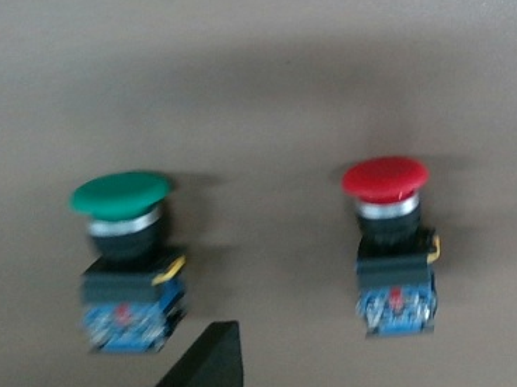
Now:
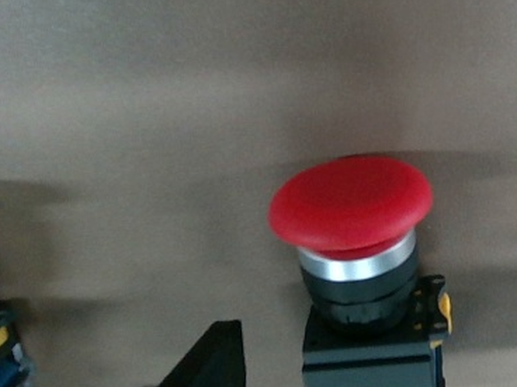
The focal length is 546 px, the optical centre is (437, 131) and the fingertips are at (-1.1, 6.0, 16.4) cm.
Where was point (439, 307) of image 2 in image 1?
[432, 242]
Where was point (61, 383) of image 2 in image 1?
[202, 300]
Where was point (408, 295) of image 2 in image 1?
[415, 231]
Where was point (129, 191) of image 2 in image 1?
[256, 178]
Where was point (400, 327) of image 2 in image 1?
[411, 248]
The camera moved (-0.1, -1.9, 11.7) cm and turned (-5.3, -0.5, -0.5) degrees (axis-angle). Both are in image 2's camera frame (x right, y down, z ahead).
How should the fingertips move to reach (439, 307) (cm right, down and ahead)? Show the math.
Match in image 1: (432, 242)
Lens distortion: small
Corrected for the turn = (432, 242) rotated by (5.3, 0.5, 0.5) degrees = (436, 190)
Disparity in y = 190 − 307 = -117 px
Pixels from centre = 190 − 131 = 59 px
Depth = (focal length × move down − pixels from centre × move ahead) ÷ disparity = (546 × (-1.9) − 59 × 11.7) ÷ (-117) = (-1037.4 − 690.3) ÷ (-117) = -1727.7 ÷ (-117) = 14.8 cm
Right of the camera = (x − centre x) × depth ÷ focal length = (439 − 437) × 14.8 ÷ 546 = 0.1 cm
Down from the camera = (y − centre y) × depth ÷ focal length = (307 − 131) × 14.8 ÷ 546 = 4.8 cm
From the fingertips = (right, down, depth) − fingertips = (0.1, 4.8, 14.8) − (-1.1, 6.0, 16.4) = (1.2, -1.2, -1.6) cm
Between the fingers? maybe
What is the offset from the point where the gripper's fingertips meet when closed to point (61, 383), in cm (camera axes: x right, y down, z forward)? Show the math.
Match in image 1: (202, 300)
Lens distortion: small
Corrected for the turn = (202, 300) rotated by (5.3, 0.5, 0.5) degrees = (212, 244)
Disparity in x = 212 − 61 = 151 px
Pixels from centre = 212 − 437 = -225 px
Depth = (focal length × move right − pixels from centre × move ahead) ÷ disparity = (546 × (-0.1) − (-225) × 11.7) ÷ 151 = (-54.6 − (-2632.5)) ÷ 151 = 2577.9 ÷ 151 = 17.1 cm
Right of the camera ≈ -11.9 cm
Down from the camera ≈ 8.0 cm
From the fingertips = (right, down, depth) − fingertips = (-11.9, 8.0, 17.1) − (-1.1, 6.0, 16.4) = (-10.8, 2.0, 0.7) cm
Between the fingers? no
